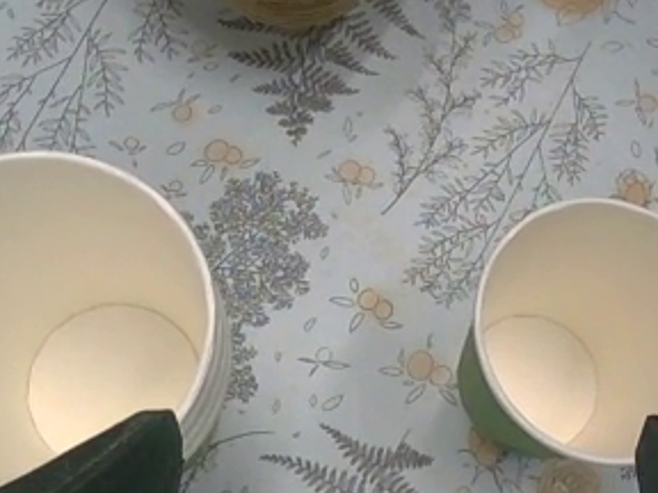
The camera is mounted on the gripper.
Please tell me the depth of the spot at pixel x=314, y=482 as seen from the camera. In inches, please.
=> About 14.5 in.
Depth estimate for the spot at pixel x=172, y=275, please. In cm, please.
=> About 27.6 cm.
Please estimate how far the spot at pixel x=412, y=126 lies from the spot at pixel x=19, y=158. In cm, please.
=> About 22.1 cm.
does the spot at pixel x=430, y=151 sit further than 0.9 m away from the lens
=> Nope.
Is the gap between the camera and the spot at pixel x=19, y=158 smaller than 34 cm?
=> Yep.
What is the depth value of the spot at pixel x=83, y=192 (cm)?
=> About 25.2 cm.
